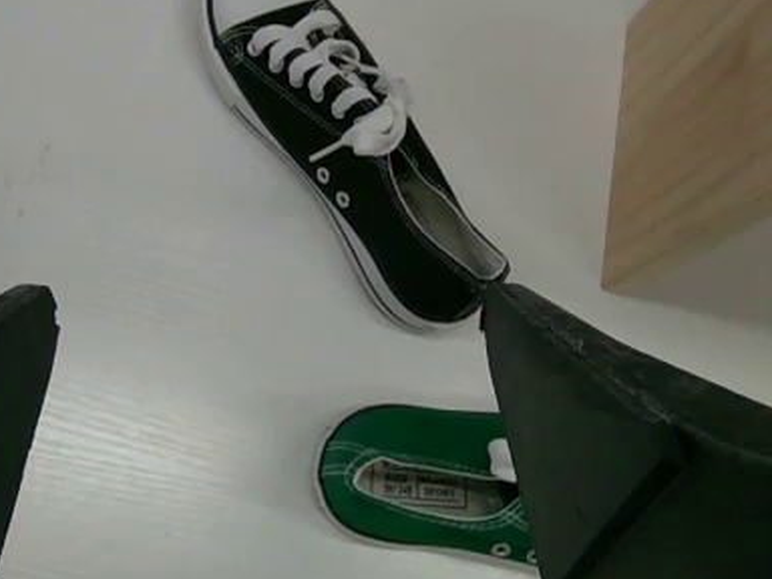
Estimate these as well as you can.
Prompt: To crop the black shoe at x=290, y=65 out of the photo while keeping the green shoe at x=403, y=473, which edge should you trim from: bottom or top? Answer in JSON.
Response: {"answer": "top"}

Prompt: Sweeping upward from the bottom border of the picture, would the black shoe at x=290, y=65 be reached after the green shoe at x=403, y=473? Answer in JSON.
Response: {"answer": "yes"}

Prompt: Which of left or right would make the claim 'the green shoe at x=403, y=473 isn't on the gripper's ___' a lie, judging by the camera view? Answer in JSON.
Response: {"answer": "right"}

